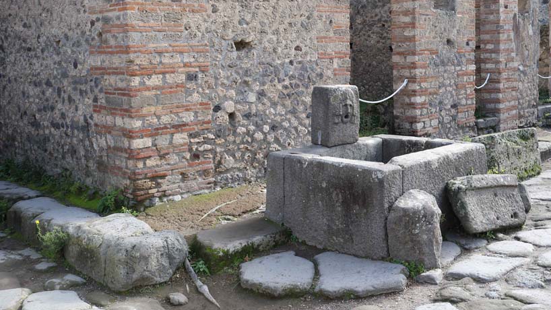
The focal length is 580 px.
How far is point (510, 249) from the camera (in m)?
4.301
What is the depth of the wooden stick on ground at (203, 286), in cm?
385.3
